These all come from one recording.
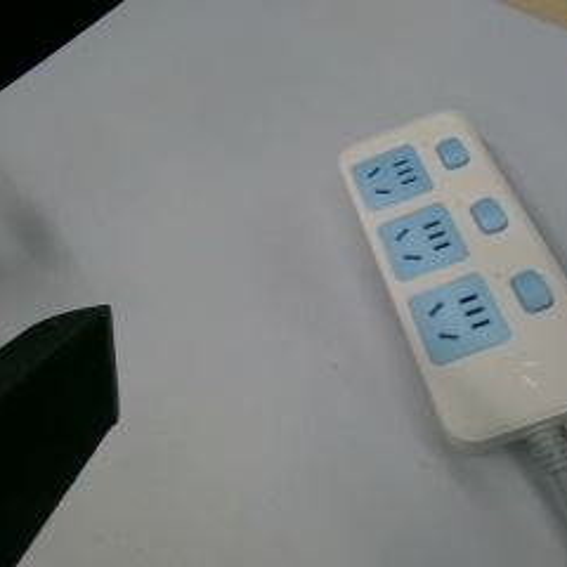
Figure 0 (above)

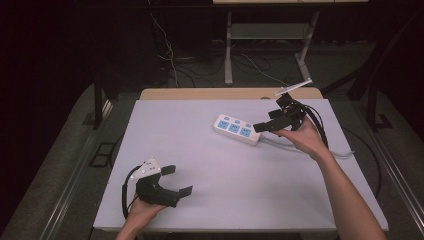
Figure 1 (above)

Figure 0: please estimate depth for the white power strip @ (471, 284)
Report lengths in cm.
22.3 centimeters
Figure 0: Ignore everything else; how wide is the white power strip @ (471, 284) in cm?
6.8 centimeters
